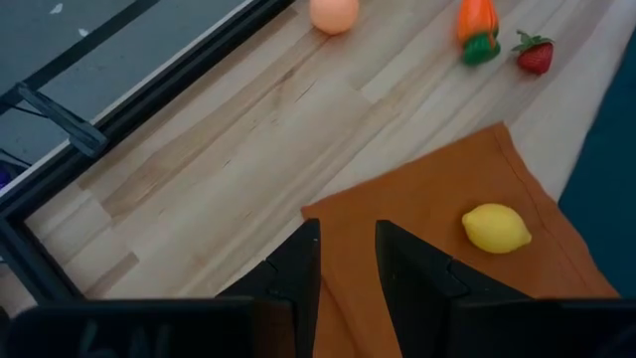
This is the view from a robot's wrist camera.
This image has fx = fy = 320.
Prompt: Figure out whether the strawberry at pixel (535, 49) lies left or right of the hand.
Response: With respect to the fingers, the strawberry at pixel (535, 49) is located on the right.

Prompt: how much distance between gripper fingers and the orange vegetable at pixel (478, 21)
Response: The orange vegetable at pixel (478, 21) sits 33.1 centimeters from the gripper's fingertips.

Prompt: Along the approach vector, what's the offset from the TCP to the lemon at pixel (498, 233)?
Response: The forward offset of the lemon at pixel (498, 233) from the gripper's fingertips along the tool axis is 14.7 centimeters.

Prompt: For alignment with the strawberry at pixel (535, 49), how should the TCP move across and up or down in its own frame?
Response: In the gripper's frame, pointing the fingers straight at the strawberry at pixel (535, 49) calls for a shift of 21.7 centimeters right and 7.3 centimeters up.

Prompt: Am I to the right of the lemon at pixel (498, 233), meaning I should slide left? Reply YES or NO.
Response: NO.

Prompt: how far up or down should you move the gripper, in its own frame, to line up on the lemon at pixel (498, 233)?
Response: The TCP, moving up or down in the gripper frame to center on the lemon at pixel (498, 233), needs to go 7.9 centimeters down.

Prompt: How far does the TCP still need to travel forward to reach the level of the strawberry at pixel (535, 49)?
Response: The approach depth from the fingertips to the strawberry at pixel (535, 49) is about 27.0 centimeters.

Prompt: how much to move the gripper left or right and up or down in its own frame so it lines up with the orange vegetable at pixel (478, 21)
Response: The alignment correction needed for the orange vegetable at pixel (478, 21) in gripper coordinates is 15.4 centimeters right and 10.0 centimeters up.

